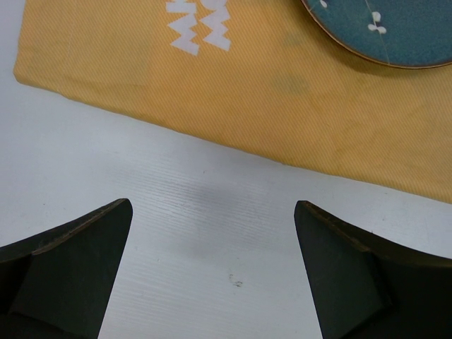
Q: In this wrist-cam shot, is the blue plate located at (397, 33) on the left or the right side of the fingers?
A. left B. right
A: B.
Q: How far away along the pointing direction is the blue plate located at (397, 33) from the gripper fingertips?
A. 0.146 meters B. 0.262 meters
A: A.
